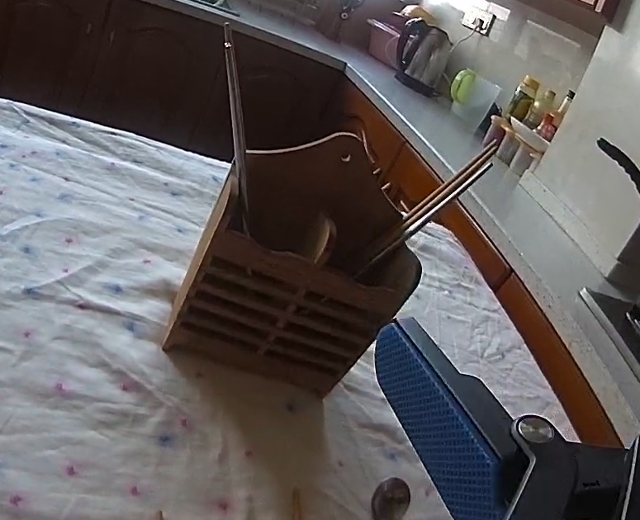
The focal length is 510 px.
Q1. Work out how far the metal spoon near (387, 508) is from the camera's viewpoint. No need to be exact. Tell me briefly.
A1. That's 14 inches.

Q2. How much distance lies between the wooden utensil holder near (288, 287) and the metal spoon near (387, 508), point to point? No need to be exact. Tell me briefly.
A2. Close to 7 inches.

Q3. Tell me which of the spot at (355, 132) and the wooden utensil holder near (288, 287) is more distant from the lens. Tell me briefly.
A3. The spot at (355, 132) is farther.

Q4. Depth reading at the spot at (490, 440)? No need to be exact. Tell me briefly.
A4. About 3 inches.

